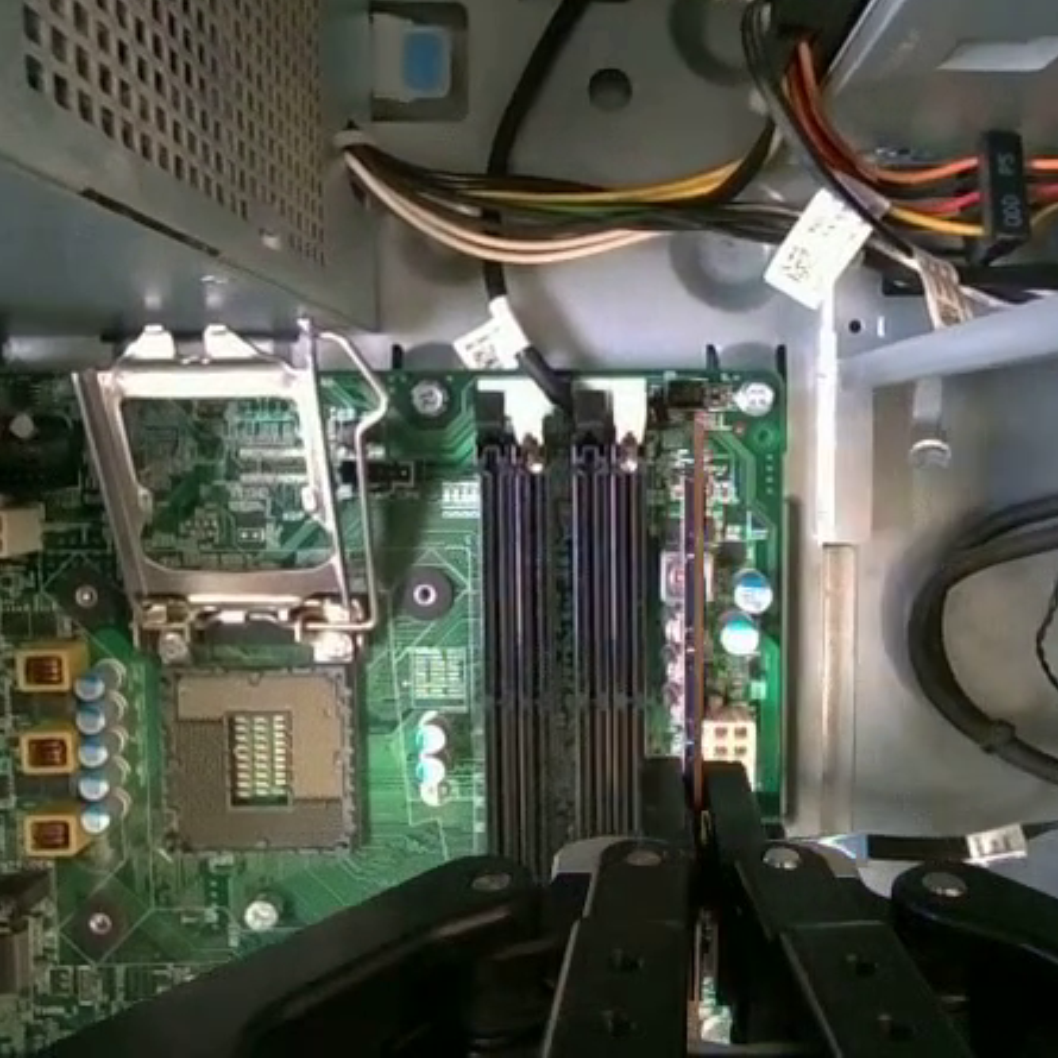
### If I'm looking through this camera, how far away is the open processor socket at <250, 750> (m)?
0.211 meters

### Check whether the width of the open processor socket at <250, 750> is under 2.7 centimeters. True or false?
false

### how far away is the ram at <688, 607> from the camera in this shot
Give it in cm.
20.5 centimeters

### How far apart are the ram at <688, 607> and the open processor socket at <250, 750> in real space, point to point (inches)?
4.1 inches

